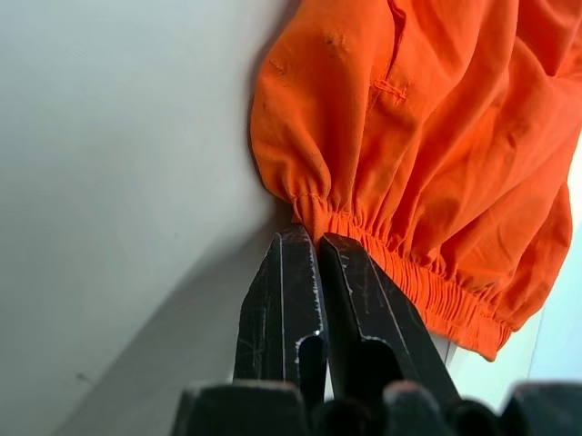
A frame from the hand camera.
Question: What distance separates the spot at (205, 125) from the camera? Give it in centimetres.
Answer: I'd estimate 8.7 cm.

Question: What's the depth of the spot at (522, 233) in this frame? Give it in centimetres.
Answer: 14.7 cm or so.

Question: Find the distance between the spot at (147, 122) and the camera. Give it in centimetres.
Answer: It's roughly 7.5 cm from the lens.

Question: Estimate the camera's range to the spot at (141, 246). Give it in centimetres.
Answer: Estimated at 7.8 cm.

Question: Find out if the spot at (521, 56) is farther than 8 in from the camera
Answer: no

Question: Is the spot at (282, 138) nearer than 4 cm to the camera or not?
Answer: no

